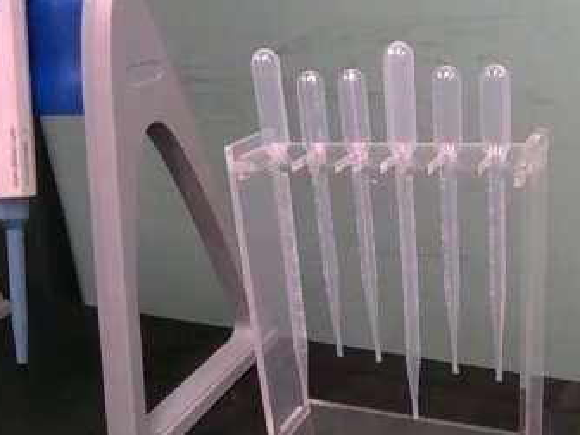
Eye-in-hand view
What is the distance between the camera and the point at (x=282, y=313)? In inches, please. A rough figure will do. 15
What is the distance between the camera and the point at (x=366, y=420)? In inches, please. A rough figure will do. 16
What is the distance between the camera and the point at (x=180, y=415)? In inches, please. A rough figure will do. 17
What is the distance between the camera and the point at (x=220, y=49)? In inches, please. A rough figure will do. 33
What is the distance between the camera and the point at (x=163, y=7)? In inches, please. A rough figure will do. 33
